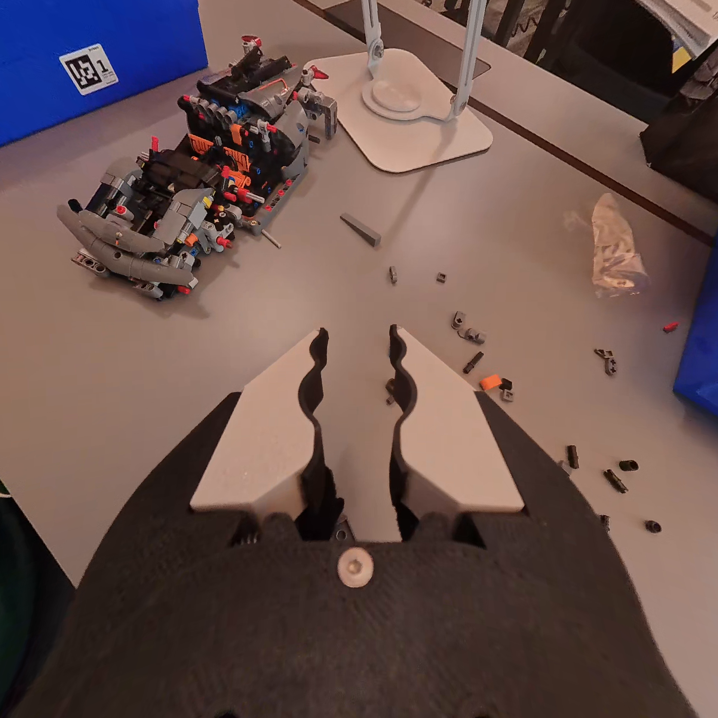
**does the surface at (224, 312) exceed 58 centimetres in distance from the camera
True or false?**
False.

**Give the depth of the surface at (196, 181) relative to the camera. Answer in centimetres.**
23.7 centimetres.

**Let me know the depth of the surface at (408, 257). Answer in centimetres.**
28.3 centimetres.

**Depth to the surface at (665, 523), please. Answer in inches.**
8.2 inches.

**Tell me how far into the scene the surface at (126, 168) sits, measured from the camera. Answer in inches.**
8.9 inches.

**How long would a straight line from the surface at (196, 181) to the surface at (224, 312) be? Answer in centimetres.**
10.5 centimetres.

